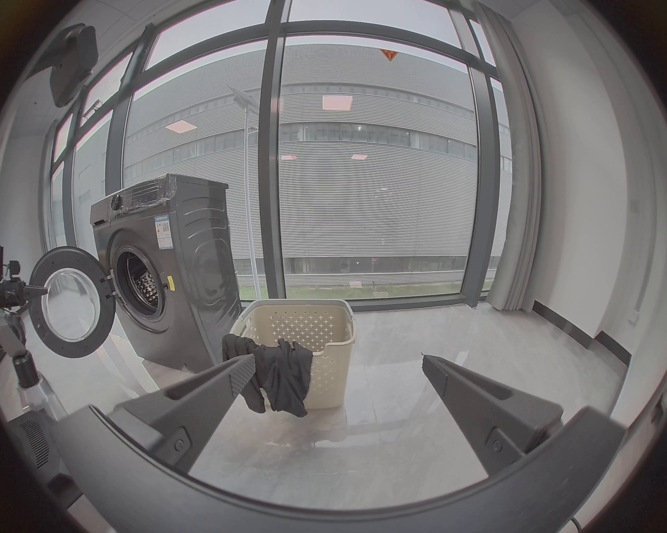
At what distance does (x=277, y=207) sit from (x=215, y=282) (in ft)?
1.875

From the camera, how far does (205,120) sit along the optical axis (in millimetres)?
836

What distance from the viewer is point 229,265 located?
823mm

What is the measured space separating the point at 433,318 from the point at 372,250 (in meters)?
0.631

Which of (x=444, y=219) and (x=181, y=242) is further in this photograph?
(x=444, y=219)

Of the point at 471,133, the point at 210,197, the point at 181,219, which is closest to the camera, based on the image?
the point at 181,219

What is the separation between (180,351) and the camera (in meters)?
0.585

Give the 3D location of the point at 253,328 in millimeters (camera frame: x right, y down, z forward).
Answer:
(-302, 234, 623)

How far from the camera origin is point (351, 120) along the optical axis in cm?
90.7

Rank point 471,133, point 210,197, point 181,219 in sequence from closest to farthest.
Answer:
point 181,219 → point 210,197 → point 471,133

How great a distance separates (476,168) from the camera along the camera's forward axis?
40.02 inches

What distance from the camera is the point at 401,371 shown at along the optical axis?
0.730 m

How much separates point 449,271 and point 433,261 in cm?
19.6

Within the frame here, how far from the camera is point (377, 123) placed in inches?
36.15

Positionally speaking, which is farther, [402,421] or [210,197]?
[210,197]

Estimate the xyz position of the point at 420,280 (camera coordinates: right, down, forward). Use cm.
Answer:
(64.8, 10.8, 127.7)

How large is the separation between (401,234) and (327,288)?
627 millimetres

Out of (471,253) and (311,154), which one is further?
(471,253)

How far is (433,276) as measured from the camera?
1.272 meters

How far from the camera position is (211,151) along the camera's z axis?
2.982 ft

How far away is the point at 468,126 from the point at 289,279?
5.666 ft

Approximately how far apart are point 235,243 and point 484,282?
6.039 feet

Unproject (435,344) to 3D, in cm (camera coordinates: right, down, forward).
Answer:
(56.8, 43.5, 87.8)
